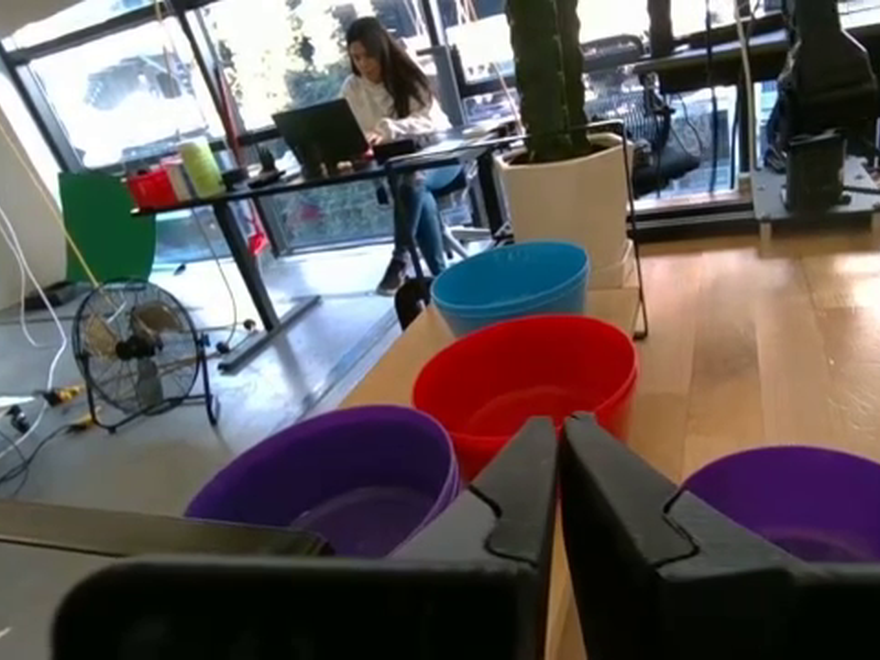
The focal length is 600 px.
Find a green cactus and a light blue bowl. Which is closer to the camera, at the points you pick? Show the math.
Green cactus: pixel (539, 48), depth ≈ 54.3 cm
Light blue bowl: pixel (523, 281), depth ≈ 47.9 cm
Comparison: 47.9 < 54.3
Closer to the camera: light blue bowl
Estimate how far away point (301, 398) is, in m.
2.393
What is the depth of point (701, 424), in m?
0.408
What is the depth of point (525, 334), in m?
0.373
